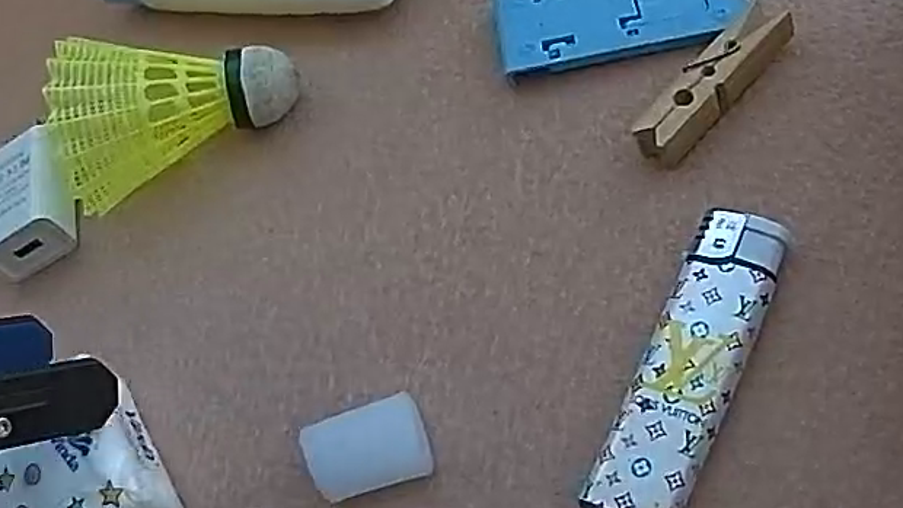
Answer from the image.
### If the patterned lighter slides left in the image, does the sideways gap between it and the small white cap seen at (x=366, y=447) get smaller?
yes

### If the patterned lighter slid into the small white cap seen at (x=366, y=447), which way would the small white cap seen at (x=366, y=447) get knocked from the camera's view, right or left?
left

